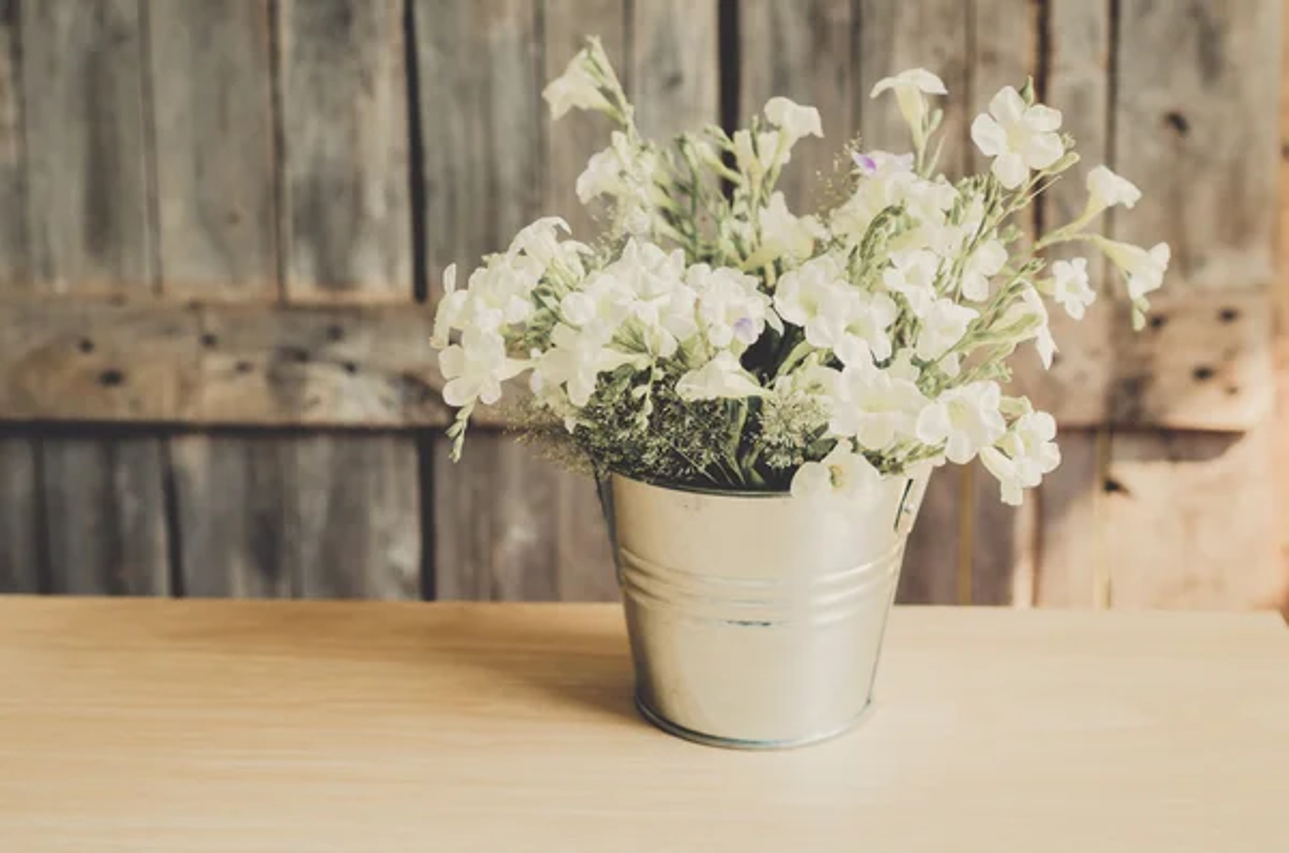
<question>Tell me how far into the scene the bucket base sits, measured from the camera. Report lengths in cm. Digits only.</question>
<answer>102.9</answer>
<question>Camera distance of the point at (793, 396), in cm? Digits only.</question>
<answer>94.8</answer>
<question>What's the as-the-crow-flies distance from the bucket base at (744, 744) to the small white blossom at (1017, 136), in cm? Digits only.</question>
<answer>30.8</answer>
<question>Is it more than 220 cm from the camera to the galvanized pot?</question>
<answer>No.</answer>
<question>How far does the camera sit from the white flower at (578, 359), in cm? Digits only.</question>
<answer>94.6</answer>
